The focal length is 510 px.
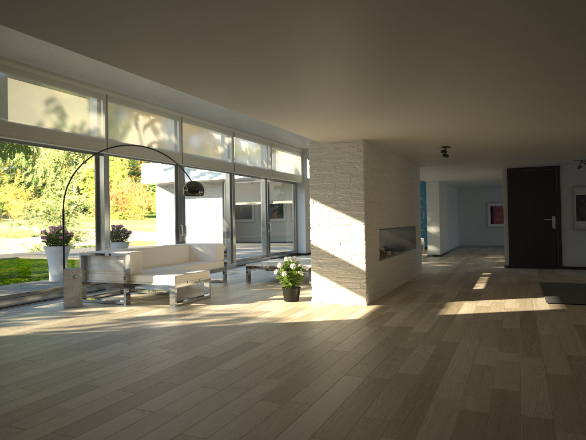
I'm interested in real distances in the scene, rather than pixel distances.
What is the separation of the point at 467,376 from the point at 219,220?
7.93 metres

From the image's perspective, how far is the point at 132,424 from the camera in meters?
2.57

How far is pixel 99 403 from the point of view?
288 centimetres

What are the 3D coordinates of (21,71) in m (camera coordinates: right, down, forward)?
(-3.41, -1.78, 6.38)

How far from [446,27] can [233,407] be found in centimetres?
227

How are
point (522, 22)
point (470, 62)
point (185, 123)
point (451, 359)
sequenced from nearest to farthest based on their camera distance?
point (522, 22)
point (470, 62)
point (451, 359)
point (185, 123)

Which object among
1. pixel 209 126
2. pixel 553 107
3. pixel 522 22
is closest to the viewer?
pixel 522 22

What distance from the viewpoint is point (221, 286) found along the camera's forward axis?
7996 millimetres

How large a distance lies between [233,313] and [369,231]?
188 centimetres

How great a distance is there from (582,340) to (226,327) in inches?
121

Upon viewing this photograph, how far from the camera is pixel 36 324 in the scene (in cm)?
519

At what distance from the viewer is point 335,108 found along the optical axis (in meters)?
4.28

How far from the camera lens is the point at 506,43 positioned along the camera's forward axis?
274 cm

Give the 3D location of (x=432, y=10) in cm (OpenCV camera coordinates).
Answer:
(63, -92, 229)

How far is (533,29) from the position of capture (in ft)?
8.36

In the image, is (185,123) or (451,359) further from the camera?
(185,123)

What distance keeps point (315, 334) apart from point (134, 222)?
15.8 feet

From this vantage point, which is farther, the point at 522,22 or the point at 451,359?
the point at 451,359

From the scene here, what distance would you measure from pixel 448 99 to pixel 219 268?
17.2 ft

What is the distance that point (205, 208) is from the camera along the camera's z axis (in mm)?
10194

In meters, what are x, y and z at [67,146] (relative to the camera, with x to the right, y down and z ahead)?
(-3.11, -0.92, 7.00)

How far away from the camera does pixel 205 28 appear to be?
2.45m

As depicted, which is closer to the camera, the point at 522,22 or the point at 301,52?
the point at 522,22
